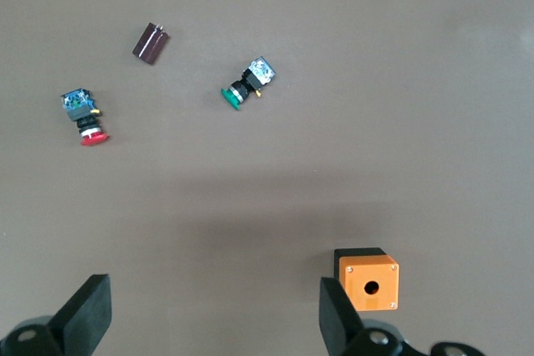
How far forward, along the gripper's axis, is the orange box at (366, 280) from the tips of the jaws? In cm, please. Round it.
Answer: 33 cm
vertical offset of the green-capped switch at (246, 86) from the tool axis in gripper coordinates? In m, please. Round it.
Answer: 0.12 m up
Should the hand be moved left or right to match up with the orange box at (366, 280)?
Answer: right
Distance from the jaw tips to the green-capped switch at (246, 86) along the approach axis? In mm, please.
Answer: 365 mm
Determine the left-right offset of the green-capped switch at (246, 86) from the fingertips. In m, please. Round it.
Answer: 0.02 m to the right
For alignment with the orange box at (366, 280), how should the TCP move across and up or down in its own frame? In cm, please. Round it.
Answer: 19 cm to the right, then 16 cm down
